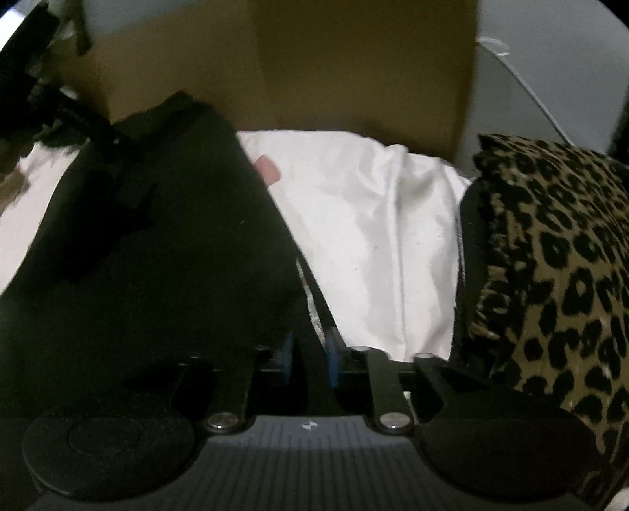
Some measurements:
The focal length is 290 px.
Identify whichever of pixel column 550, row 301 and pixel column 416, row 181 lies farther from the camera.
pixel column 416, row 181

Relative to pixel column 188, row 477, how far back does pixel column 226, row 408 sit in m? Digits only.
0.022

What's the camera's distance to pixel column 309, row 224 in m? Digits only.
0.234

